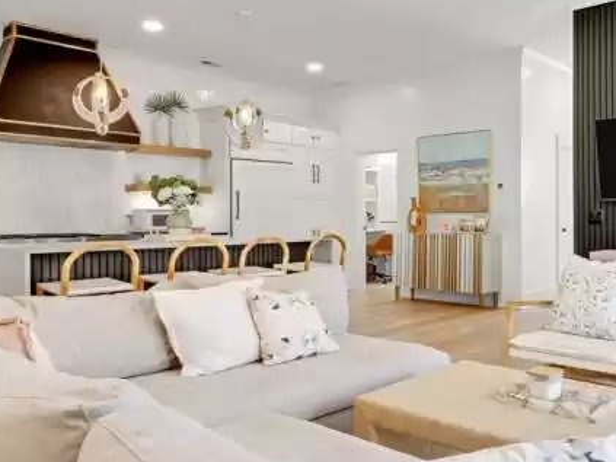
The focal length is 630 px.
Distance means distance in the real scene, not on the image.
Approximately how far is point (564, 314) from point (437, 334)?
2054 mm

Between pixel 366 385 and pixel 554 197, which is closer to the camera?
pixel 366 385

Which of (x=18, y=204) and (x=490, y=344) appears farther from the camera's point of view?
(x=18, y=204)

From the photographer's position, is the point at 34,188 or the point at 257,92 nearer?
the point at 34,188

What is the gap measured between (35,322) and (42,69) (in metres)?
4.47

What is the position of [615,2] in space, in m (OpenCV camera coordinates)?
(2.61, -1.95, 4.94)

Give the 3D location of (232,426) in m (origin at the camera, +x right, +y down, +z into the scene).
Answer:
(-0.23, 0.63, 2.13)

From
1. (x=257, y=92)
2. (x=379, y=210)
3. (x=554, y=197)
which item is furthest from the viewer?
(x=379, y=210)

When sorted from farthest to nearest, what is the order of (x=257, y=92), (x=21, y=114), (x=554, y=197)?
(x=257, y=92) > (x=554, y=197) > (x=21, y=114)

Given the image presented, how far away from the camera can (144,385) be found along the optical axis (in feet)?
8.49

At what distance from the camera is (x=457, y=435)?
1.98 m

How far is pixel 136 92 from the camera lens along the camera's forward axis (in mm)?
7437

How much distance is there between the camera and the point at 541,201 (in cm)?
698

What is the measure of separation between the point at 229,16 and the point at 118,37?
4.80ft

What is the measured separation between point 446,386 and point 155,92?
605 cm

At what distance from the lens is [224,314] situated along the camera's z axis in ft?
9.21

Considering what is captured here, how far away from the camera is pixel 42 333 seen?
2.54m

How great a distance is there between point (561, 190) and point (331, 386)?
575 cm

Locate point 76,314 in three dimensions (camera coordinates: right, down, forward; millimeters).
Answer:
(-888, 320, 2672)

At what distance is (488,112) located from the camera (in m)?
6.90

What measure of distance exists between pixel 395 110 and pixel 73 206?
391 cm

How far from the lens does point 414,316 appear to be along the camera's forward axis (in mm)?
6493

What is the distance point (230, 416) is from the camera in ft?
7.61
